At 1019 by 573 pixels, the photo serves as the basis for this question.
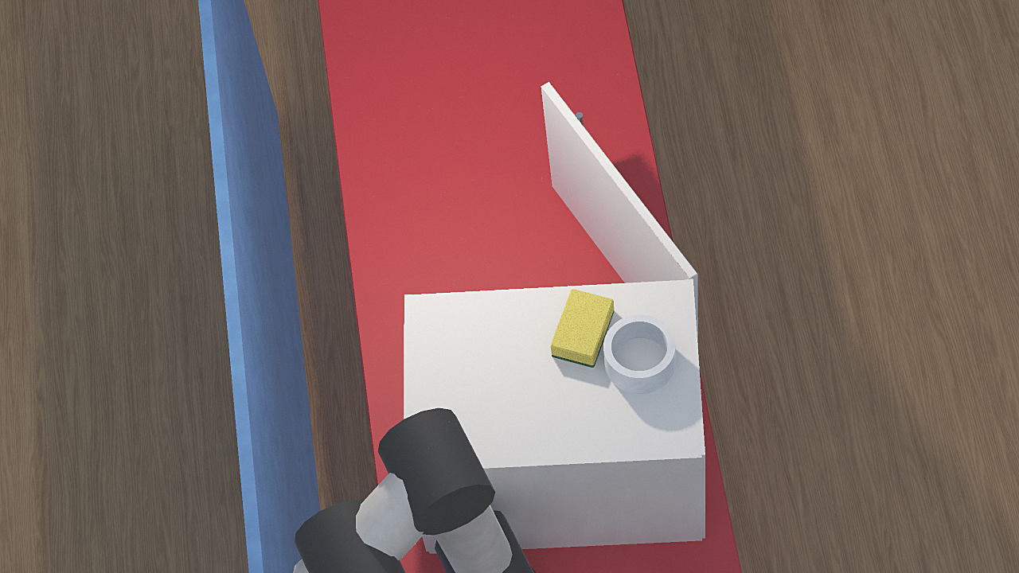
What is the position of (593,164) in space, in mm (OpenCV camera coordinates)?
(122, -178, 3252)

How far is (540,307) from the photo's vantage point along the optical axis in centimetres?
310.7

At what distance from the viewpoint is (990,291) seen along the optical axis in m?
4.16

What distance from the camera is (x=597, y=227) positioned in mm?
3413

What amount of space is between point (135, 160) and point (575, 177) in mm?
1370

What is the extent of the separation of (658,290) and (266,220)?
103.1cm

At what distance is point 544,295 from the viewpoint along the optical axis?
3115mm

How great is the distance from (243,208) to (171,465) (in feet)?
2.40

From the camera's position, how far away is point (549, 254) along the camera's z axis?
11.403ft

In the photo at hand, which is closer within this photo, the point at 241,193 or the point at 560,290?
the point at 560,290

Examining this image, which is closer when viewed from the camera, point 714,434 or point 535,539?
point 535,539

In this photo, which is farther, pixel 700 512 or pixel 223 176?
pixel 223 176

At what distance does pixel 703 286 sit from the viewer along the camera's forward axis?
421.1 centimetres

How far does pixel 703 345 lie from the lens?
4149mm

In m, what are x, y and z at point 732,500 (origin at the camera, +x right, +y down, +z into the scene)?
(0.398, 0.384, 3.991)

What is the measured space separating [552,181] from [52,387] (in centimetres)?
121.6

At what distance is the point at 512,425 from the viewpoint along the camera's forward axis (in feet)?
9.91
